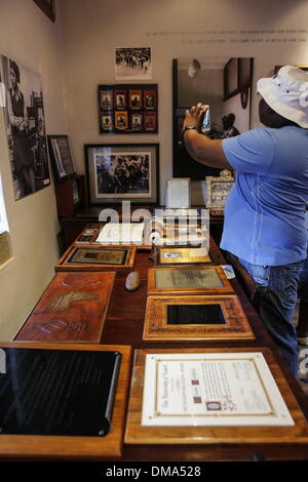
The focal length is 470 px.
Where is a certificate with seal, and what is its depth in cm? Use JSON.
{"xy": [212, 391], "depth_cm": 139.6}
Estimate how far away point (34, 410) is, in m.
1.35
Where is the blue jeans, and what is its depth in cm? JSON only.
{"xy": [277, 305], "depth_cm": 201.3}
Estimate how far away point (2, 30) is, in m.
2.25
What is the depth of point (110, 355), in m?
1.53
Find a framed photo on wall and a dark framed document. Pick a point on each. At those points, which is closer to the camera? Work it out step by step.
Framed photo on wall: at (122, 172), depth ≈ 346.0 cm
Dark framed document: at (195, 319), depth ≈ 173.4 cm
Compare the depths: 173.4 < 346.0
Closer: dark framed document
